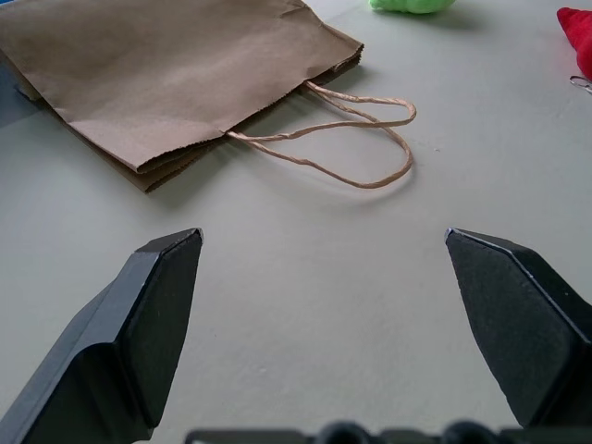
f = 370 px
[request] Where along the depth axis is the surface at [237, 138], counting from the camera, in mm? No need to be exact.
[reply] 202 millimetres
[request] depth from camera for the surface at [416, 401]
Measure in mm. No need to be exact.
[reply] 123 millimetres
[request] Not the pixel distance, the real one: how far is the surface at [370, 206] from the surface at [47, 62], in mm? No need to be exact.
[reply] 204 millimetres
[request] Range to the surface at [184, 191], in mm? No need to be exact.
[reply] 179 millimetres
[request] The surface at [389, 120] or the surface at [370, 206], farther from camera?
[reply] the surface at [389, 120]
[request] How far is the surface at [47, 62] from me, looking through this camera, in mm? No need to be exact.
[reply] 210 millimetres
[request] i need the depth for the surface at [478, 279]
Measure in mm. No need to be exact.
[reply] 85 millimetres
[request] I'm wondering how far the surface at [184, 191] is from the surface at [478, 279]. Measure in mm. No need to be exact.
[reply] 139 millimetres
